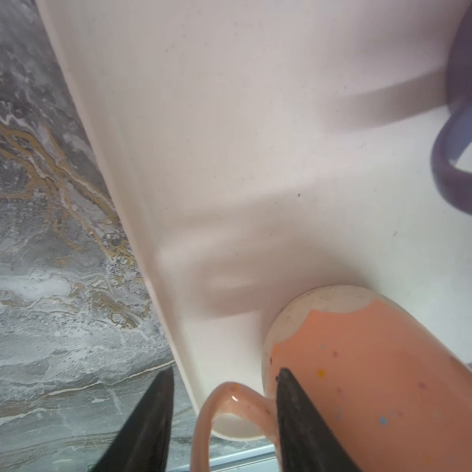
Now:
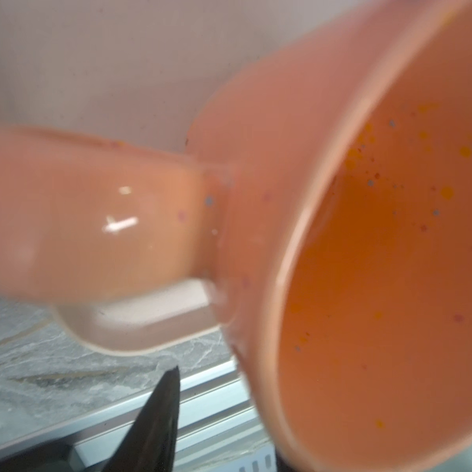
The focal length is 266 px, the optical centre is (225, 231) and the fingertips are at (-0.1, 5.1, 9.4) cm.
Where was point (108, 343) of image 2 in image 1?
[227, 432]
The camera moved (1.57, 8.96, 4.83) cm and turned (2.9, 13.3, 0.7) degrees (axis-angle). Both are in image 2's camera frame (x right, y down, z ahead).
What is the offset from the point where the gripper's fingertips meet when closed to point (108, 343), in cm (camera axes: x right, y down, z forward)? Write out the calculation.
In image 1: (227, 432)
Lens distortion: small, but non-square pixels can throw off triangulation
Depth ≈ 12.3 cm
Right of the camera ≈ -5.4 cm
Down from the camera ≈ 4.9 cm
From the fingertips = (right, down, depth) - fingertips = (-5.4, 4.9, 12.3) - (-0.1, 5.1, 9.4) = (-5.3, -0.2, 2.9) cm
Would closing now pinch that exact spot? no
